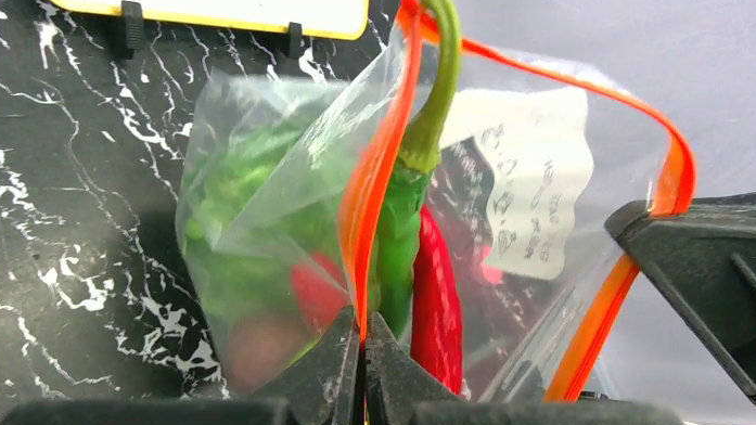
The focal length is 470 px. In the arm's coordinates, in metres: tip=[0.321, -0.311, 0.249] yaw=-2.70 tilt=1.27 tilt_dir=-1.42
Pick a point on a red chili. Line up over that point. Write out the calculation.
Red chili: pixel (438, 305)
Spot straight below the gripper: (133, 358)
Offset right in the image ≈ 0.029 m
Offset up in the image ≈ 0.007 m
Image right, in the arm's axes = (cos(yaw), sin(yaw)) = (cos(-2.70), sin(-2.70)) = (-0.904, -0.427)
Image up, in the arm's axes = (-sin(yaw), cos(yaw)) = (0.427, -0.904)
Move = offset right × image right + offset up × image up = 0.029 × (-0.904, -0.427) + 0.007 × (0.427, -0.904) = (-0.023, -0.019) m
Target = tip + move = (0.321, -0.311) + (-0.023, -0.019) = (0.298, -0.330) m
Length of the move = √((-0.023)² + (-0.019)²) = 0.030 m
Lined up before moving (within 0.02 m)? 0.030 ≥ 0.02, so no
